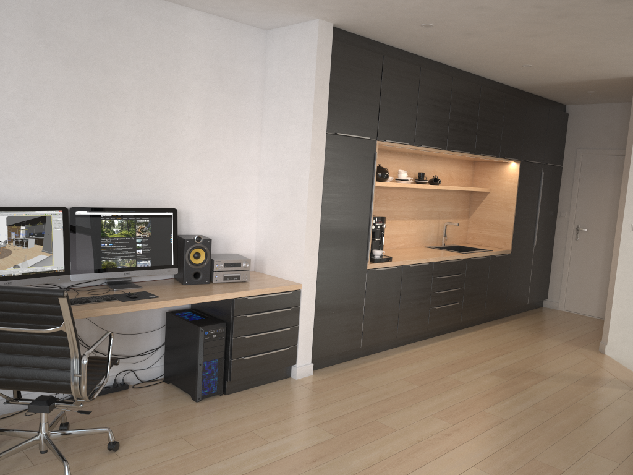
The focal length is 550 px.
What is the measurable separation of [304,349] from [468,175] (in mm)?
3548

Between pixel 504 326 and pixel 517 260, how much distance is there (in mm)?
874

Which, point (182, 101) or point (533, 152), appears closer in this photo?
point (182, 101)

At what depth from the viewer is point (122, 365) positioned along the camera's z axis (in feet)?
12.7

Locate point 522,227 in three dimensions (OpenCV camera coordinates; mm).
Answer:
(2485, -123, 6626)

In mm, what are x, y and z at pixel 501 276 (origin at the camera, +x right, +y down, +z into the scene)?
(2158, 459, 6412)

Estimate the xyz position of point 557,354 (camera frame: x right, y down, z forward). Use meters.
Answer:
(2.34, 1.14, 5.33)

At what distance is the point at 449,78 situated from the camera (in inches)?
204

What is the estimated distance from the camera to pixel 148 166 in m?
3.83

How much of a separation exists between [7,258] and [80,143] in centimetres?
85

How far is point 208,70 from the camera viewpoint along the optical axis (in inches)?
160

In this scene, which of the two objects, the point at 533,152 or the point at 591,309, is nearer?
the point at 533,152

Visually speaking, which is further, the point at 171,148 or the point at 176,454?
the point at 171,148

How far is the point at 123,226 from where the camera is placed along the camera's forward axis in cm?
362

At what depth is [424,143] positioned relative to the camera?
199 inches

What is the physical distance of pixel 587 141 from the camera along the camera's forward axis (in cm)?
700

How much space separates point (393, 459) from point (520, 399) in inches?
58.7

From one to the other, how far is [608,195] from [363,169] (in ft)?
13.2

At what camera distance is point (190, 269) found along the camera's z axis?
3876 millimetres

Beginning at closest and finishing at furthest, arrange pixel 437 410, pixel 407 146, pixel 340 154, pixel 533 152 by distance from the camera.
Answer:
1. pixel 437 410
2. pixel 340 154
3. pixel 407 146
4. pixel 533 152

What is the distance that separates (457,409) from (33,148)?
10.7ft

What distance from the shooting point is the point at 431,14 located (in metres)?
3.69

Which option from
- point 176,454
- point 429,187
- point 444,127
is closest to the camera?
point 176,454
